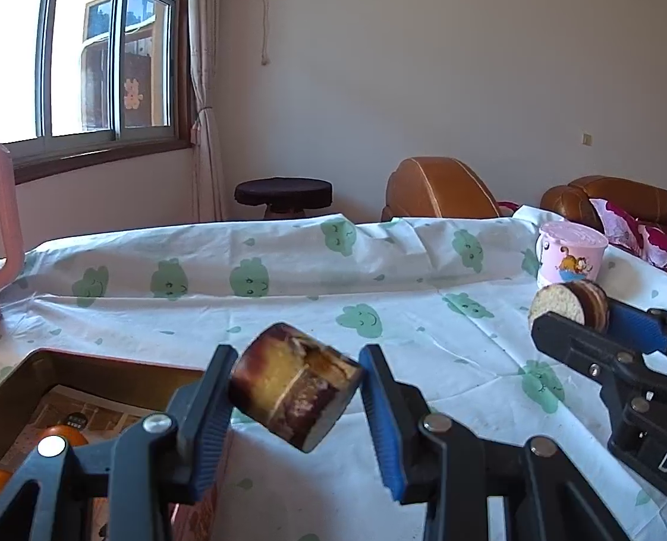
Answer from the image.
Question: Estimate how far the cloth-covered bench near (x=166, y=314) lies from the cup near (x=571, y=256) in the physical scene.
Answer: 47 centimeters.

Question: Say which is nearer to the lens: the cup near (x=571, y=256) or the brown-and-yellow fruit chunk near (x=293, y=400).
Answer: The brown-and-yellow fruit chunk.

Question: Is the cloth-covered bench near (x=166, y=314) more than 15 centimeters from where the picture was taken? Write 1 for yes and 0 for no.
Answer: 1

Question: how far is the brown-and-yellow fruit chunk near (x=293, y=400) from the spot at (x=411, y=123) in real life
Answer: 252 centimeters.

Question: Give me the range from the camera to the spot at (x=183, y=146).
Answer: 207 centimeters.

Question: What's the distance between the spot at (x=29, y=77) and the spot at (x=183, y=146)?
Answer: 121 centimeters.

